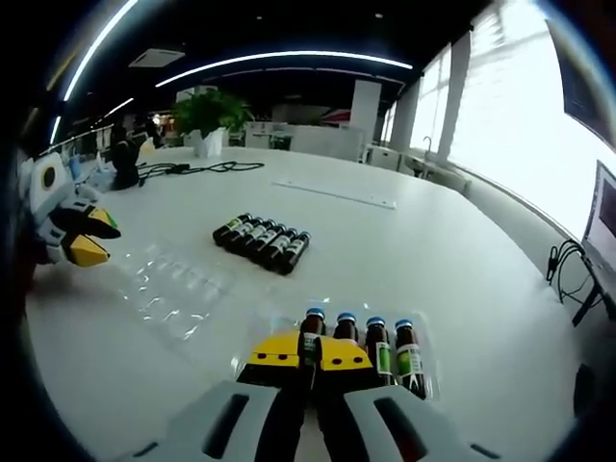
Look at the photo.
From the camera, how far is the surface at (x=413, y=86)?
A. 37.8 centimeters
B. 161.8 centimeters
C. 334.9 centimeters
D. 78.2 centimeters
C.
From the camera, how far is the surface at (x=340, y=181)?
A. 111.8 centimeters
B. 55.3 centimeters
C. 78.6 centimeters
B.
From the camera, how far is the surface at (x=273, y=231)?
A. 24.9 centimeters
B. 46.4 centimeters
A.
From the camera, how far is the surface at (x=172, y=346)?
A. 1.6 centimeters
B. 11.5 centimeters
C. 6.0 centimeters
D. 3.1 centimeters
B.
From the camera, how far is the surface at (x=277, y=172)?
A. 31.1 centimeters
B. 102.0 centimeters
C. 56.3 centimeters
C.
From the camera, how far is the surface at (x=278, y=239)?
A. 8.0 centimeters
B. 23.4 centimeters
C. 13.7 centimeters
B.
